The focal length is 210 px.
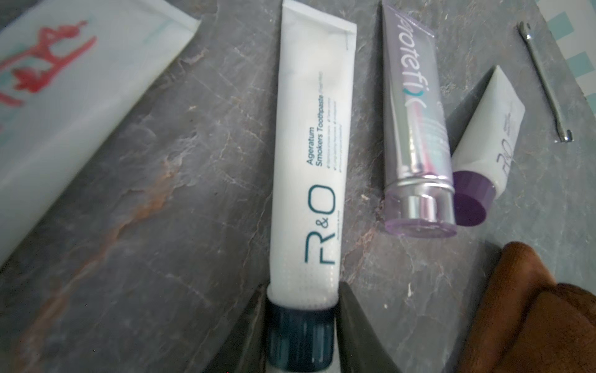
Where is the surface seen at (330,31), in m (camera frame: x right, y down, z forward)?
(0.018, -0.081, 0.120)

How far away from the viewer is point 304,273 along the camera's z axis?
79 mm

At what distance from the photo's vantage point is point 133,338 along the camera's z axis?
0.251ft

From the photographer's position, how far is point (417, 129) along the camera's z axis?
0.374 feet

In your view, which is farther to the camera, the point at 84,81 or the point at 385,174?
the point at 385,174

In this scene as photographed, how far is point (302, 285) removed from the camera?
0.254 ft

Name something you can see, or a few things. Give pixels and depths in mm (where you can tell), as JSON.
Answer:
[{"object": "clear lilac tube", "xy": [416, 113]}, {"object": "white plastic toothpaste tube", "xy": [306, 161], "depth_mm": 92}]

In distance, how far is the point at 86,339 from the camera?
7.2 centimetres

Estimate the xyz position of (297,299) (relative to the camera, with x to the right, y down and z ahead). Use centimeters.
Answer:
(-0.1, 4.0, 7.6)

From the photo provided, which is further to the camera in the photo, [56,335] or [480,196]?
[480,196]

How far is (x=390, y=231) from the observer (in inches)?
4.80

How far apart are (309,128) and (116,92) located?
77 millimetres

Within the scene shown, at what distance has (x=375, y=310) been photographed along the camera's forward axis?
11.3cm

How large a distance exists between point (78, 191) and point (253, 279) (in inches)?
2.91

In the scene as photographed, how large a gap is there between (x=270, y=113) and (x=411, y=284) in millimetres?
123

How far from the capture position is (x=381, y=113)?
13.5 cm

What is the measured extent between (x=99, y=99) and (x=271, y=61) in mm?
76

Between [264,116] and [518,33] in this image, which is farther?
[518,33]
